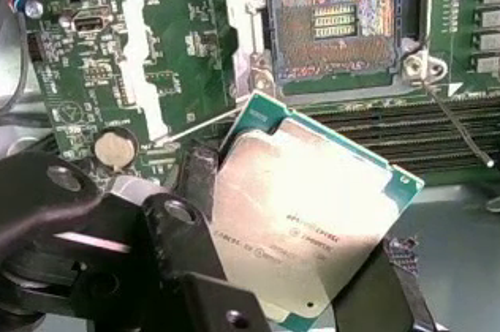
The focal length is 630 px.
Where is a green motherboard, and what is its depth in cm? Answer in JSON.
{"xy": [187, 54], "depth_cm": 29.3}
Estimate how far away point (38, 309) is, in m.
0.104
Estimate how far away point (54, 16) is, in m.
0.284
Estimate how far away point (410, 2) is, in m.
0.274
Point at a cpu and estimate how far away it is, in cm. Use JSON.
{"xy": [299, 220], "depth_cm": 14.6}
